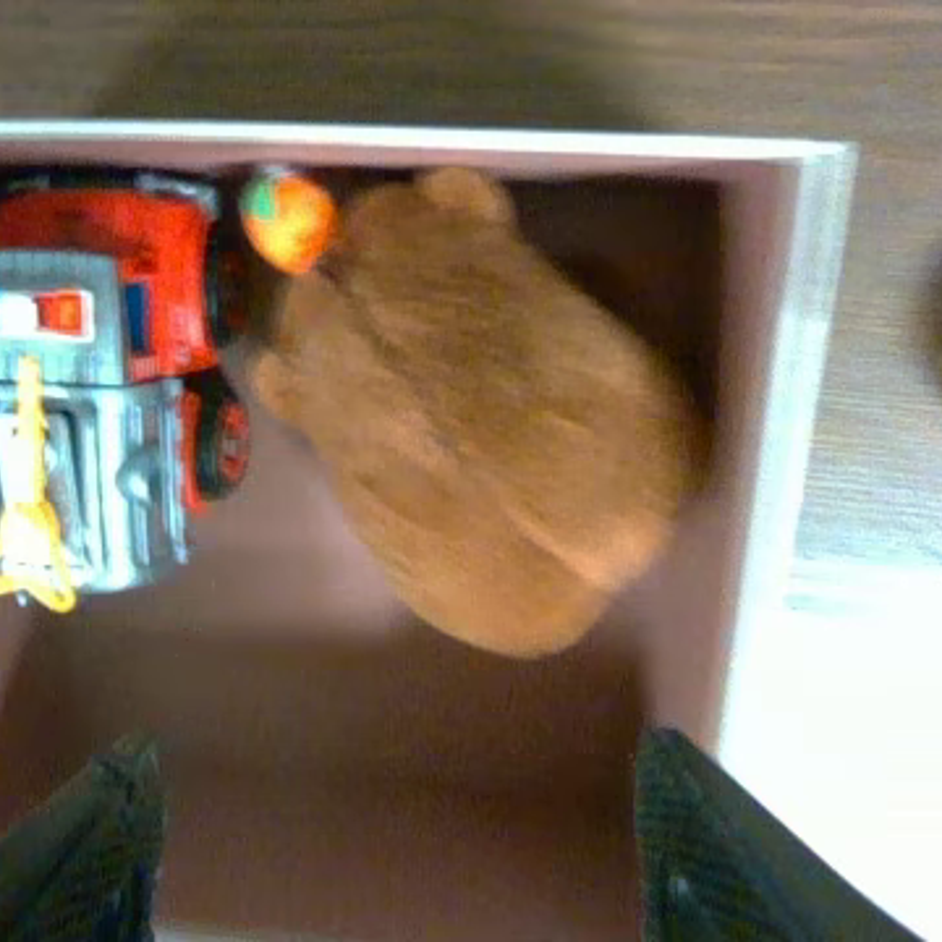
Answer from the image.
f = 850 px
Operator question: how far should I jog the arm left/right and up/down to center on the brown plush animal @ x=493, y=414, in inches?
Answer: right by 0.9 inches, up by 0.4 inches
For alignment with the yellow toy @ x=22, y=563, what lateral step should the arm take, in inches?
Answer: left by 3.3 inches
Suppose you drive the end effector forward by 2.7 inches. Would you still come up short of the brown plush animal @ x=493, y=414? Answer yes or no.
Answer: yes
